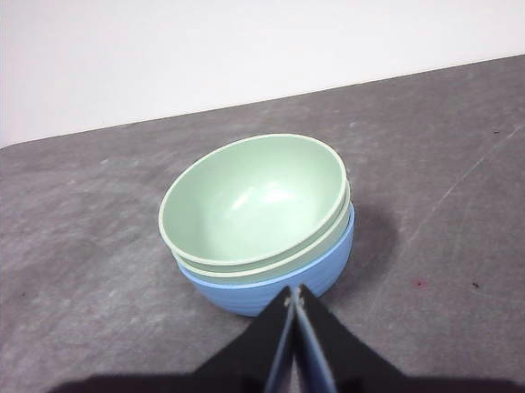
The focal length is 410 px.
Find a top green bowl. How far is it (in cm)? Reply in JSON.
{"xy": [264, 195], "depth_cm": 37.4}
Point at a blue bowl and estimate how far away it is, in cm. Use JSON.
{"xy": [246, 299], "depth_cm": 26.2}
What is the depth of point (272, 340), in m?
0.093
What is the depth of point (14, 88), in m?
0.845
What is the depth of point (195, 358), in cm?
28.9
